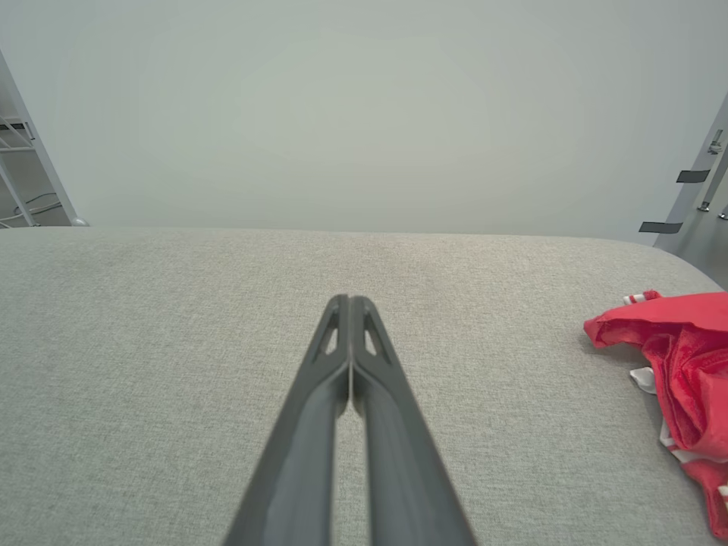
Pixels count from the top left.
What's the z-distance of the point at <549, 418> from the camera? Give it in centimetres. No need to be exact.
26 centimetres.
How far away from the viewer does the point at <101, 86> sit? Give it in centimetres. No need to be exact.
62 centimetres.
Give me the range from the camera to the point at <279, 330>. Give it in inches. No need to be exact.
13 inches.
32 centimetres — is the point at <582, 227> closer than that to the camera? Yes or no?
No.
